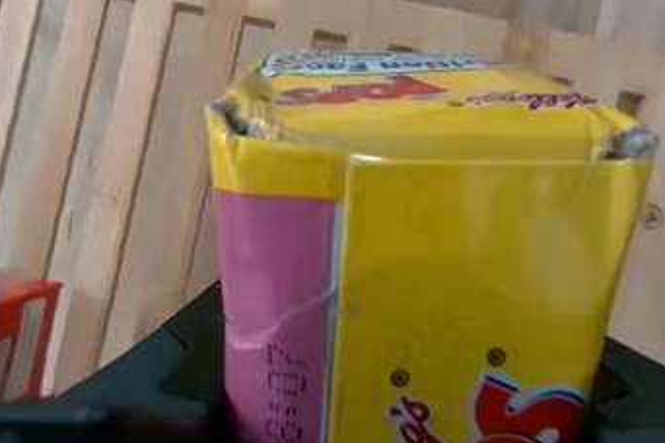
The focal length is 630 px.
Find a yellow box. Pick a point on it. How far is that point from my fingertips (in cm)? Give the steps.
Where the fingertips would meet: pixel (365, 279), depth ≈ 11.0 cm
Yellow box: pixel (430, 179), depth ≈ 5.4 cm
Ahead = object depth - fingertip depth = 5.4 - 11.0 = -5.6 cm
Right of the fingertips ≈ 0.0 cm
Down from the fingertips ≈ -1.8 cm
Distance = sqrt(ahead^2 + right^2 + down^2) = sqrt((-5.6)^2 + 0.0^2 + (-1.8)^2) = 5.9 cm
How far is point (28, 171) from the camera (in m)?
0.24
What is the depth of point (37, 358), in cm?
22.5
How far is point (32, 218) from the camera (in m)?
0.24
